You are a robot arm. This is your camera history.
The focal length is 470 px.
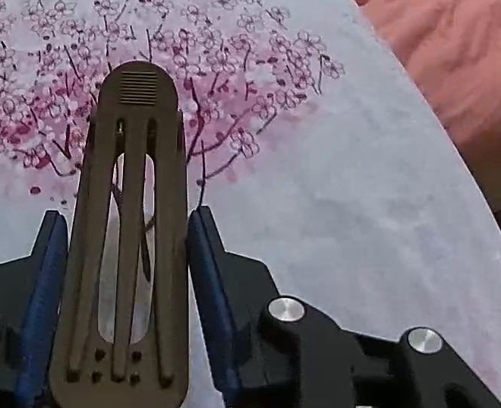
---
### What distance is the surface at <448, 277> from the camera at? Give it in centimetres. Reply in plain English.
About 16.7 centimetres from the camera.

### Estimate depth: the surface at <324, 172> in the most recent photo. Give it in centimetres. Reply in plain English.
That's 18.9 centimetres.

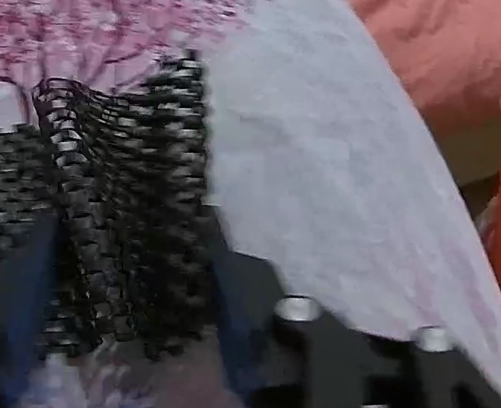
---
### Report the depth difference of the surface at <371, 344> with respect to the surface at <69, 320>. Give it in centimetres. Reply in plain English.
-2.5 centimetres, approximately.

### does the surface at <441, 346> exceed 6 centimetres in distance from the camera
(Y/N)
Y

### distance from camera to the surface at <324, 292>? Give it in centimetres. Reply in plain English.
About 13.9 centimetres from the camera.

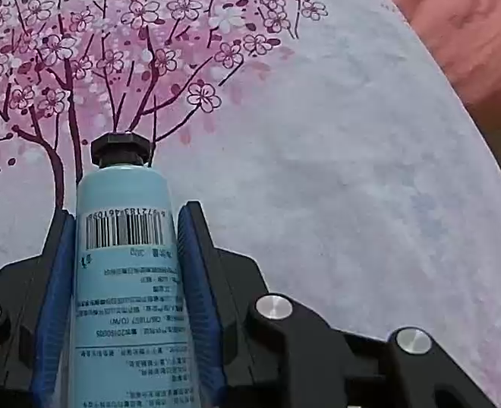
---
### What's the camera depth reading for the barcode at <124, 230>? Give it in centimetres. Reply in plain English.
It's roughly 11.0 centimetres from the lens.

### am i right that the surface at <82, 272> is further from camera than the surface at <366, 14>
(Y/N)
N

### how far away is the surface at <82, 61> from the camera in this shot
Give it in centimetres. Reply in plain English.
I'd estimate 16.6 centimetres.

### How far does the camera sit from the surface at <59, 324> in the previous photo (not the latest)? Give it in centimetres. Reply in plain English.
10.7 centimetres, roughly.

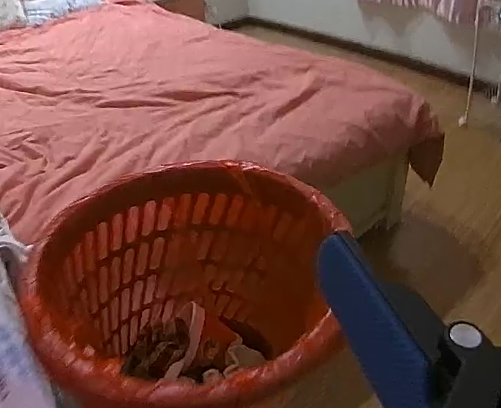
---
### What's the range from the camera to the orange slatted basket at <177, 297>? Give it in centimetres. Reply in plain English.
It's about 56.6 centimetres away.

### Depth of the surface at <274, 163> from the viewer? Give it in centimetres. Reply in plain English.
Close to 97.9 centimetres.

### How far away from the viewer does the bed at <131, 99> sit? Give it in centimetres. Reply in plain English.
Approximately 126.3 centimetres.

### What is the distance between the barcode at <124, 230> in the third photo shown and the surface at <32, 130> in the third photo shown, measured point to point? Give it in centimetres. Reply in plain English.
Roughly 6.9 centimetres.

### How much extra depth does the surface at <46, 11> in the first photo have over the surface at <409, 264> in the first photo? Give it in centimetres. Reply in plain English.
By about 6.6 centimetres.

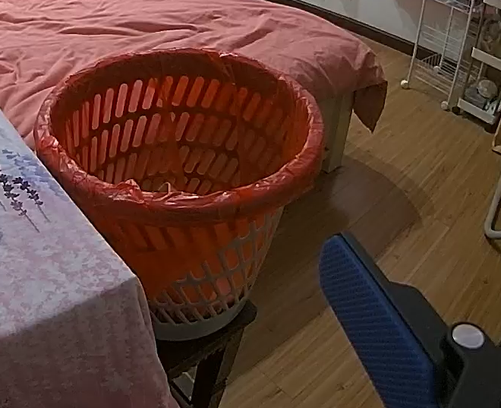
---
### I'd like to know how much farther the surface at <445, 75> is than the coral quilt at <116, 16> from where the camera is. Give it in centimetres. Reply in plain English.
Roughly 87.6 centimetres.

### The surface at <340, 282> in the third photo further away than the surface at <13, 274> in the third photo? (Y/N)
Y

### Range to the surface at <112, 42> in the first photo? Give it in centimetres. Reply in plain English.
22.4 centimetres or so.

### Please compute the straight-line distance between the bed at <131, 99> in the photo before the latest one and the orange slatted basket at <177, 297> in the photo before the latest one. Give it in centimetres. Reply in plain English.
Straight line: 84.4 centimetres.

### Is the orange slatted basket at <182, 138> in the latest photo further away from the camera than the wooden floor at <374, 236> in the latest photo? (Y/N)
N

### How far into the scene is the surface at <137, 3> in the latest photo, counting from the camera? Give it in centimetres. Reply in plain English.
143.6 centimetres from the camera.

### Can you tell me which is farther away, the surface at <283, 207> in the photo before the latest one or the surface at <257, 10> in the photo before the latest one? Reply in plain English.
The farther one is the surface at <257, 10> in the photo before the latest one.

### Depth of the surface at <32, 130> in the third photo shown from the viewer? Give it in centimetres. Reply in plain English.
15.0 centimetres, roughly.

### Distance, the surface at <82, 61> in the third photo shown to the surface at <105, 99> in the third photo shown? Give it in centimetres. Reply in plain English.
Roughly 2.3 centimetres in a straight line.

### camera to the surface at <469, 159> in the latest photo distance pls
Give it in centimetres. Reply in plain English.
Maybe 174.9 centimetres.

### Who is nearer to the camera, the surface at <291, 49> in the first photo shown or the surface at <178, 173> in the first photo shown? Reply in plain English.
I'd say the surface at <178, 173> in the first photo shown.

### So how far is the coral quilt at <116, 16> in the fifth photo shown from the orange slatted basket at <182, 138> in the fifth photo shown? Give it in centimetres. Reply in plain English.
It comes to 94.0 centimetres.

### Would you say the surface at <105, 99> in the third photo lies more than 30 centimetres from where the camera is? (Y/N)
N

